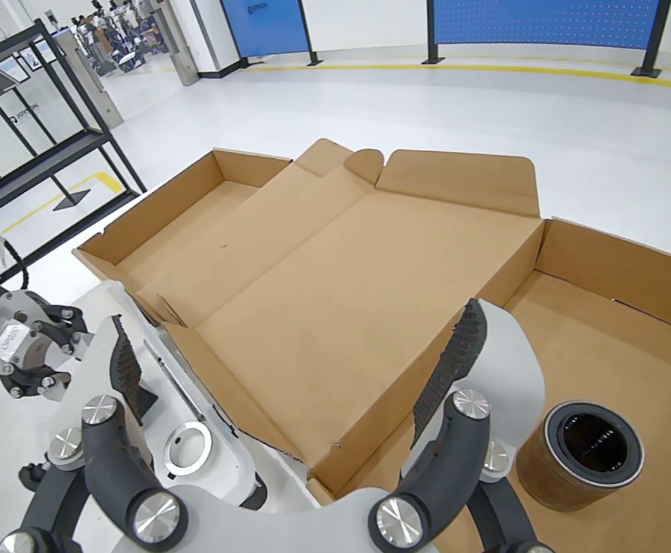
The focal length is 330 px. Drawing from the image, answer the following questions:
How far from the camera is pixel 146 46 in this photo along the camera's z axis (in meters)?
4.521

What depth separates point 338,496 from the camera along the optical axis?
243 millimetres

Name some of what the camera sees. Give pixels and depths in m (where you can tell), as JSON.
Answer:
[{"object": "silver ring", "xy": [187, 445]}, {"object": "black cylindrical bearing", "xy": [582, 454]}, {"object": "opened cardboard box", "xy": [317, 286], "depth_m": 0.350}]

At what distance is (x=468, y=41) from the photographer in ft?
8.155

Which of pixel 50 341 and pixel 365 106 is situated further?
pixel 365 106

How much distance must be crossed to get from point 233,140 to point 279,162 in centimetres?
244.0

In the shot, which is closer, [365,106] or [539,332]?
[539,332]

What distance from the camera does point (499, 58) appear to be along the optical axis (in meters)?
2.523

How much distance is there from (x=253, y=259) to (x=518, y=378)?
357 millimetres

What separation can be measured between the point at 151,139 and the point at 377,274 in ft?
12.183

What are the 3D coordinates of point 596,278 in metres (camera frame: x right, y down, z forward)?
(0.243, 0.002, 0.330)

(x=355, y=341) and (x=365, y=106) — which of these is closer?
(x=355, y=341)

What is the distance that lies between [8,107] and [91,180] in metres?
1.454

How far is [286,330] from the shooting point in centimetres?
31.3

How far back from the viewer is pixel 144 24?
432.7 centimetres

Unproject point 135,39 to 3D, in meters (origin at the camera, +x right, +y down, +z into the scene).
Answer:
(-2.815, -3.358, 4.431)

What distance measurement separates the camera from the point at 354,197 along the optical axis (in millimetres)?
467

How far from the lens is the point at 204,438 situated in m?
0.294
